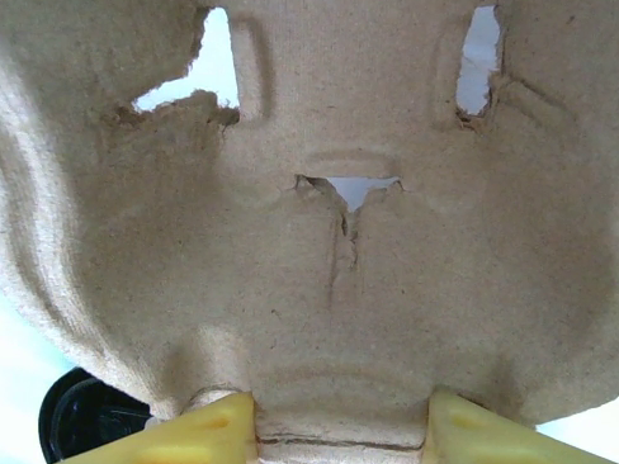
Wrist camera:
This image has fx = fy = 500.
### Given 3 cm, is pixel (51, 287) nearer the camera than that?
no

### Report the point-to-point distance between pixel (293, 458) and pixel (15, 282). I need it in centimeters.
5.1 cm

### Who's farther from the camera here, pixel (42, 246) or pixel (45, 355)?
pixel (45, 355)

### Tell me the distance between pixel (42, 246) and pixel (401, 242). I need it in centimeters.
6.0 cm

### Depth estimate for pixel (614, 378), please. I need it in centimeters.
7.2 cm

